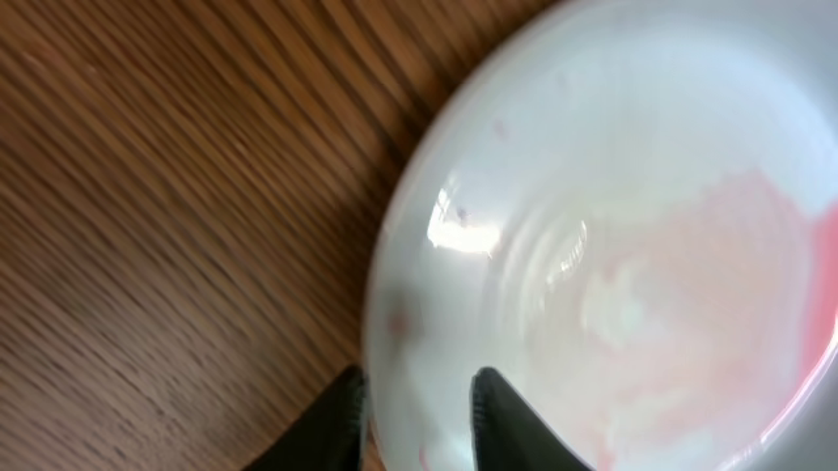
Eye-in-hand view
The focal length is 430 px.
Determine if the end effector, advanced 2 cm along its pointing direction, would still be short of the plate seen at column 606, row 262. Return JSON.
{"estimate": true}
Operator question: is the plate to the gripper's left in this view? Return JSON.
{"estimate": false}
I'm the arm. In my wrist camera, how far is the plate above or below where I'm pointing (centimetres)? Return JSON. Use signs: + is up.
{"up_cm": 1.1}
